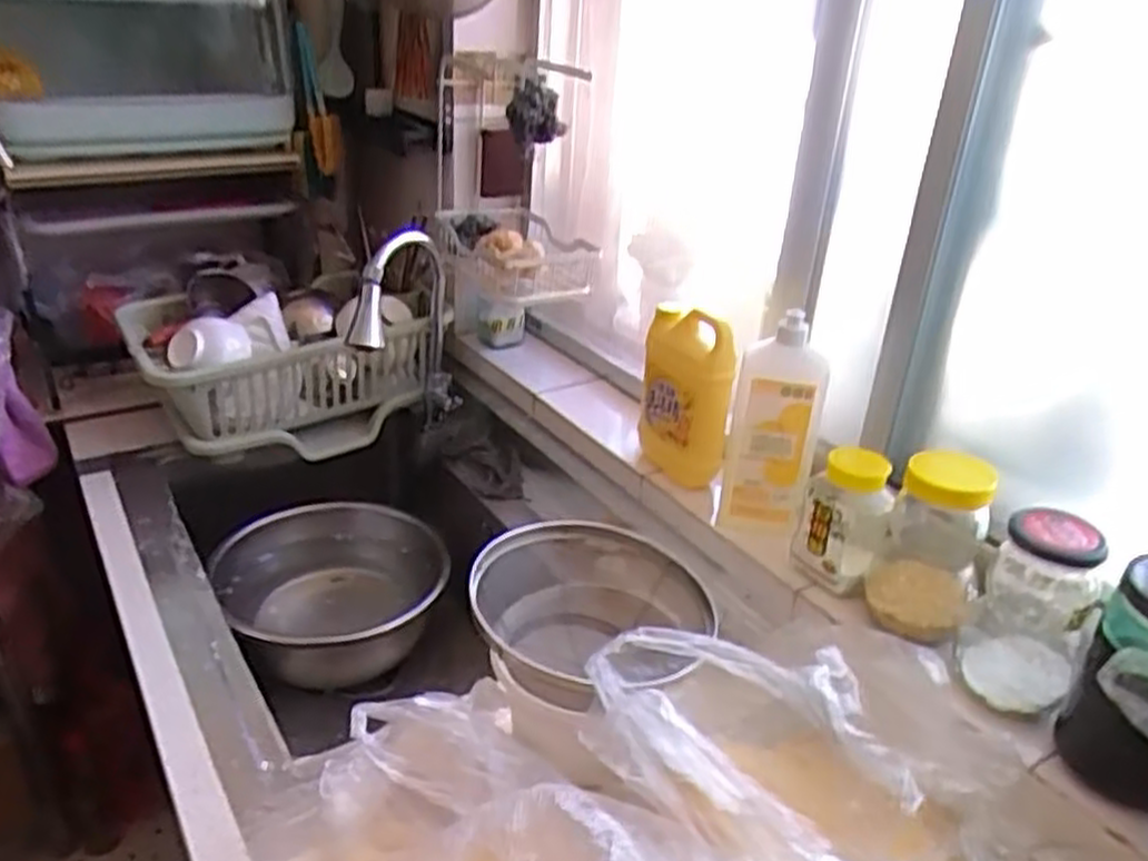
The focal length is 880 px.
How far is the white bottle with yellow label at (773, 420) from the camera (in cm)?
91.6
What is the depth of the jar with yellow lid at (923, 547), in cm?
78.4
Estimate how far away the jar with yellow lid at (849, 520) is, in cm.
86.3
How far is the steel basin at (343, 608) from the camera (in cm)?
119.5
